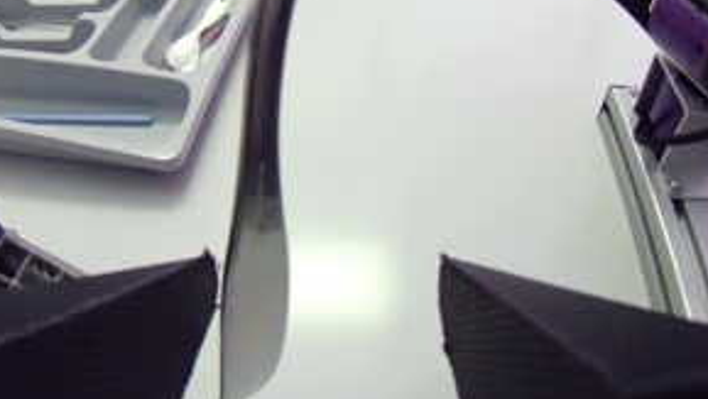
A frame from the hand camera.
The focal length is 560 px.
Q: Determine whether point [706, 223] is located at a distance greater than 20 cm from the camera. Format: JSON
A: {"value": true}
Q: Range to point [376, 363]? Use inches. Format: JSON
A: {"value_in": 12.2}
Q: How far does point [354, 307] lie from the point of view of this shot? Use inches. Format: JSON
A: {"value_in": 13.1}
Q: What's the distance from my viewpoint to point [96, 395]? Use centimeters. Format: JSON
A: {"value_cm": 6.6}
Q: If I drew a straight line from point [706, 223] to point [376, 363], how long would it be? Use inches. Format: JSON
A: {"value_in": 9.2}
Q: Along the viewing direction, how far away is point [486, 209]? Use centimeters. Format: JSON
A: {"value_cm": 38.0}
